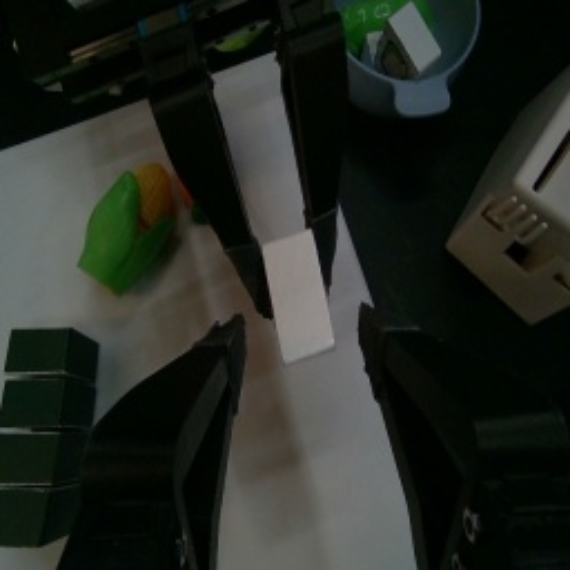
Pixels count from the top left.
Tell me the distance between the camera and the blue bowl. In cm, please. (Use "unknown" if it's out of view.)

About 23.3 cm

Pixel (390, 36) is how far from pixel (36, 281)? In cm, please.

About 28.2 cm

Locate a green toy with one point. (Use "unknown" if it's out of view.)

(130, 223)

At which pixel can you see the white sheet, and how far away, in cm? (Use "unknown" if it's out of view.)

(90, 156), 27.1 cm

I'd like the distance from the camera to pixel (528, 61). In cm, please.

About 30.5 cm

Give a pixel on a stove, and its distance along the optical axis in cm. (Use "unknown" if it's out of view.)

unknown

